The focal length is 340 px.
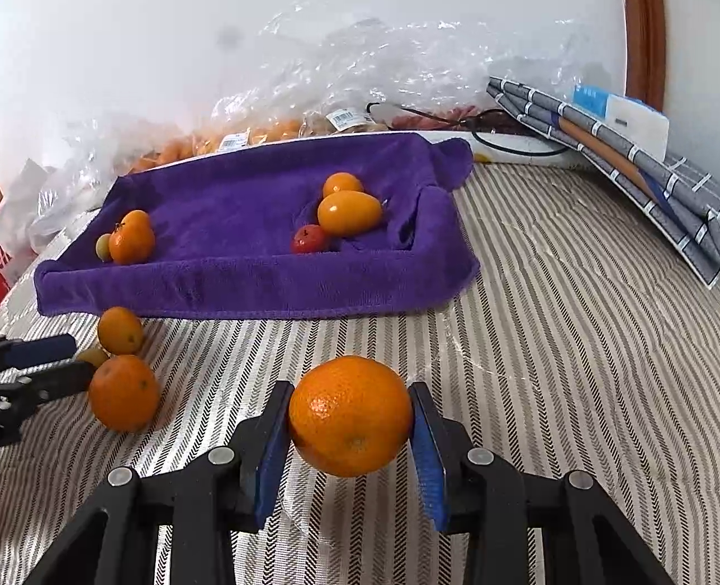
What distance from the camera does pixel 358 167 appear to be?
0.306 m

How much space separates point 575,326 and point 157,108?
0.645 metres

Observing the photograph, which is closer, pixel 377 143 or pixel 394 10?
pixel 377 143

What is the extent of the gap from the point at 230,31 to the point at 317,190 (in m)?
0.358

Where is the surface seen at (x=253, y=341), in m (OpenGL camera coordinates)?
(-0.059, -0.027, -0.184)

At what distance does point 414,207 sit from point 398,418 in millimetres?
147

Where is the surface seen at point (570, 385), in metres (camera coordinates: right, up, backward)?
(0.101, -0.044, -0.139)

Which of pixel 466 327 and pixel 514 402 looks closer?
pixel 514 402

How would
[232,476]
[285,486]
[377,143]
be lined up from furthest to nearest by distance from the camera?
[377,143] > [285,486] > [232,476]

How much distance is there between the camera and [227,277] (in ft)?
0.596

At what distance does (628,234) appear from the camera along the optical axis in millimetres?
222

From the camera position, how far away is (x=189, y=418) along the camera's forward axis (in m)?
0.150

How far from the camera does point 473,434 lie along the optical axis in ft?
0.427

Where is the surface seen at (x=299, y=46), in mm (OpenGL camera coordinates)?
(-83, 357, -400)

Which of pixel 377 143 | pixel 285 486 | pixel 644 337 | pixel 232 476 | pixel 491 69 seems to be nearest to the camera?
pixel 232 476

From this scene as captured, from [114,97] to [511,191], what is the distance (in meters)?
0.657

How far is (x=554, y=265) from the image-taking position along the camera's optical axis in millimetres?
203

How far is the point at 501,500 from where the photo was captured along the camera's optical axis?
6.0 centimetres

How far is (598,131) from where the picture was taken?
0.739 feet

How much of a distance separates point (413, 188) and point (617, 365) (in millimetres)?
171

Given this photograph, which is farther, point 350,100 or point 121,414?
point 350,100

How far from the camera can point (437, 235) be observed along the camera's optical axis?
7.06 inches

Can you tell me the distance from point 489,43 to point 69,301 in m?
0.558
